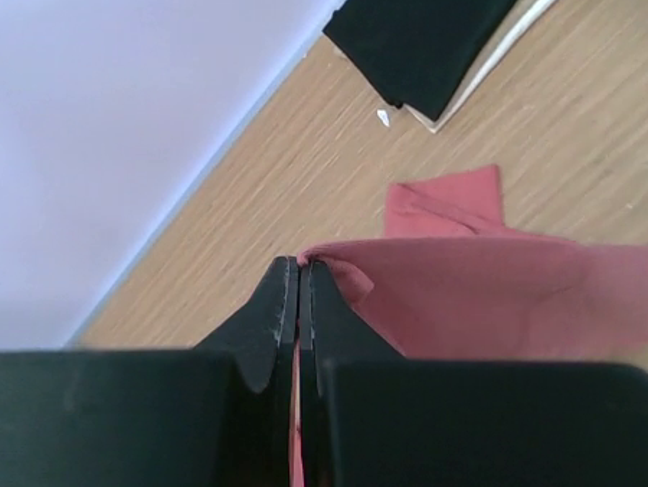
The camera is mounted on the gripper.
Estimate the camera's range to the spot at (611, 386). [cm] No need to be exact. The camera is 4 centimetres from the spot at (611, 386).
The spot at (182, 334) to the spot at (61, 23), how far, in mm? They're about 454 millimetres apart.
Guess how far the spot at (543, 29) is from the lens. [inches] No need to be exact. About 22 inches.
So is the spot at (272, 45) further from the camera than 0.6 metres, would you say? yes
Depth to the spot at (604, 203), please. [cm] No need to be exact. 49 centimetres.
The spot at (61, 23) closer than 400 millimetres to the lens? no
